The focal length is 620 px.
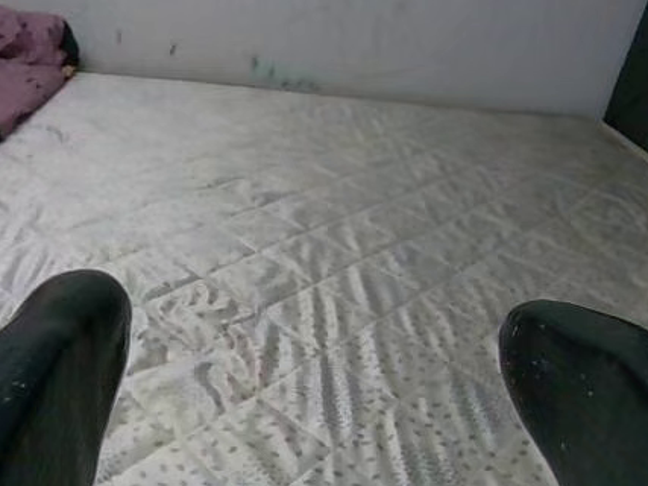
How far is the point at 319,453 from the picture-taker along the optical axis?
531 mm

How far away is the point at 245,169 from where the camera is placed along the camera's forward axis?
101.9 cm

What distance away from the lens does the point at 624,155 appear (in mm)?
1324

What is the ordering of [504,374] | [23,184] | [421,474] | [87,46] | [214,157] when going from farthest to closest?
[87,46] > [214,157] > [23,184] > [421,474] > [504,374]

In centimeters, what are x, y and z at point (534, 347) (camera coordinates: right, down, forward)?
(3.1, 1.6, 9.4)

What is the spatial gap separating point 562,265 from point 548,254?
28mm

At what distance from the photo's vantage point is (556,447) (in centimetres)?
9.0

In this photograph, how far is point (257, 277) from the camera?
2.482 ft

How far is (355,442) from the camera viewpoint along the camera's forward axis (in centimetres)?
54.8

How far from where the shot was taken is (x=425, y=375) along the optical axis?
0.642 m

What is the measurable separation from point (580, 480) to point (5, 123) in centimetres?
111.0

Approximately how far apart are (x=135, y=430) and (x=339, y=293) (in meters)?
0.308

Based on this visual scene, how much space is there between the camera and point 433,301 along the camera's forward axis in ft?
2.514

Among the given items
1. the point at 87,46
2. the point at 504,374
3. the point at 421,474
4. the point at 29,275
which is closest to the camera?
the point at 504,374

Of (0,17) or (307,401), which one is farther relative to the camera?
(0,17)

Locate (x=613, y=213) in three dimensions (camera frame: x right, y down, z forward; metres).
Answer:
(0.484, -0.048, 1.071)

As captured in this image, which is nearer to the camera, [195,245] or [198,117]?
[195,245]

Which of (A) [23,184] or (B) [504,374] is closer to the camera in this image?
(B) [504,374]

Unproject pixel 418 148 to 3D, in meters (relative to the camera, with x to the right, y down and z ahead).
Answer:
(0.177, -0.179, 1.206)

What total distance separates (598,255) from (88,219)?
2.404 feet

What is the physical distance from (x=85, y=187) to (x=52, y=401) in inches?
35.14

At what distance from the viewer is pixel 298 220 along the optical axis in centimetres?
89.1

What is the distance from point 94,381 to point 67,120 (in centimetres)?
112.6
